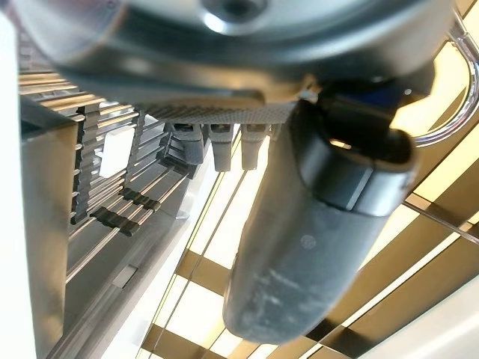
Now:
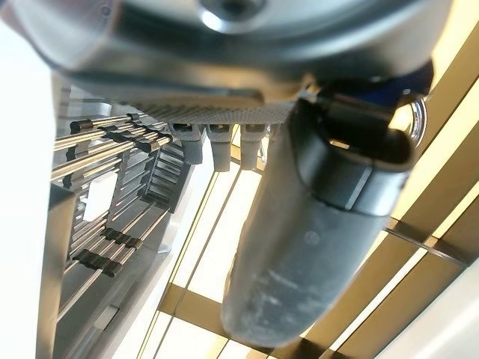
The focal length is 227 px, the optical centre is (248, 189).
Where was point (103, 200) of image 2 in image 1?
[119, 156]
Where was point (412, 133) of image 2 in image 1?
[467, 101]
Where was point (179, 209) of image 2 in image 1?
[199, 175]
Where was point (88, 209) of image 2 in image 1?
[104, 165]
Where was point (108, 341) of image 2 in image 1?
[126, 299]
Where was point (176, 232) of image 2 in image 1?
[193, 201]
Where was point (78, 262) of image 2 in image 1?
[95, 219]
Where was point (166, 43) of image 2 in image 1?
on the gripper
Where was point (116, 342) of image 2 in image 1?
[134, 301]
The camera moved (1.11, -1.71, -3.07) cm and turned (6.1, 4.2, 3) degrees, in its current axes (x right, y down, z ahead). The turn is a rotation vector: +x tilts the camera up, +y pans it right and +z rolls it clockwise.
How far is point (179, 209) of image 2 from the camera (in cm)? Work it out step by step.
In image 1: (199, 175)
Lens distortion: small
Without the rotation = (199, 175) rotated by (-6.1, -4.2, -3) degrees = (181, 202)
Disparity in y = 202 - 209 = -7 px, too small to triangulate
Depth by eye: about 54.9 cm
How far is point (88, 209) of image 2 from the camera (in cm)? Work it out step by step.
In image 1: (104, 165)
Lens distortion: small
Without the rotation = (104, 165) rotated by (-6.1, -4.2, -3) degrees = (80, 197)
Disparity in y = 197 - 209 = -12 px
Pixels from centre = 197 - 189 = 8 px
Depth = (focal length * move down - pixels from centre * move ahead) / disparity = (227 * (-1.71) - 8 * (-3.07)) / (-12) = (-388.17 - (-24.56)) / (-12) = -363.61 / (-12) = 30.3 cm
